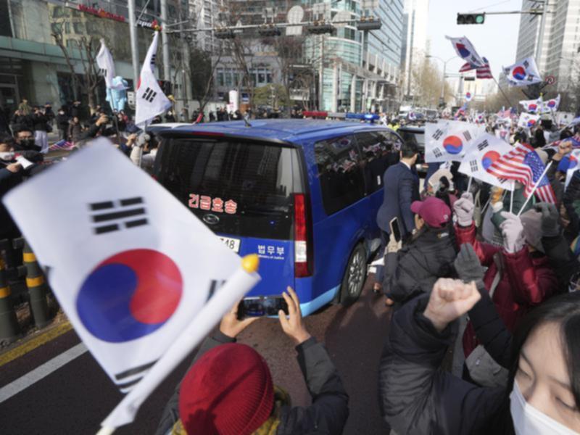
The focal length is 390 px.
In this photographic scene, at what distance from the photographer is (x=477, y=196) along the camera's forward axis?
7.54 m

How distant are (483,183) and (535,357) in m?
7.12

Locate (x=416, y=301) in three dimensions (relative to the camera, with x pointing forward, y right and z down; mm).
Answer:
(1458, 478, 319)

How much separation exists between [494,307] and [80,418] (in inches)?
111

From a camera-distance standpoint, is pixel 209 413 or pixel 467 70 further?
pixel 467 70

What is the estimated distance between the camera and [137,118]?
6.09m

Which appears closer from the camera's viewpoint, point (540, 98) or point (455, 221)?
point (455, 221)

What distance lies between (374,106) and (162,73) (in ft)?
145

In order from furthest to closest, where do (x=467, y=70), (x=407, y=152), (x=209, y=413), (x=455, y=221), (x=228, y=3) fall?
(x=228, y=3), (x=467, y=70), (x=407, y=152), (x=455, y=221), (x=209, y=413)

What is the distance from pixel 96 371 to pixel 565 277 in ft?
11.5

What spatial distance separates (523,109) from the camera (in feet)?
63.5

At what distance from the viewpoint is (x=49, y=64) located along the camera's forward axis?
81.0ft

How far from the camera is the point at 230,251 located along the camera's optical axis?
115 cm

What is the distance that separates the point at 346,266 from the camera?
13.6 feet

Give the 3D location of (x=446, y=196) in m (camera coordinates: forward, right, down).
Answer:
(4.82, 1.96, -0.26)

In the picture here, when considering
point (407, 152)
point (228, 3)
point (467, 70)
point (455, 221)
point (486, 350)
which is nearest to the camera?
point (486, 350)

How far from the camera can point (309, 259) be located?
133 inches

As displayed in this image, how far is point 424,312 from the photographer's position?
1375 mm

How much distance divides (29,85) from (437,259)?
93.0ft

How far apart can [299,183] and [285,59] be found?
1137 inches

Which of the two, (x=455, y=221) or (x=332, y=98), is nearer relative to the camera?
(x=455, y=221)

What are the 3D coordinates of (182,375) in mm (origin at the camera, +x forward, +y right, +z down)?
(3252, -906, 1328)

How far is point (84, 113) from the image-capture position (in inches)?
978
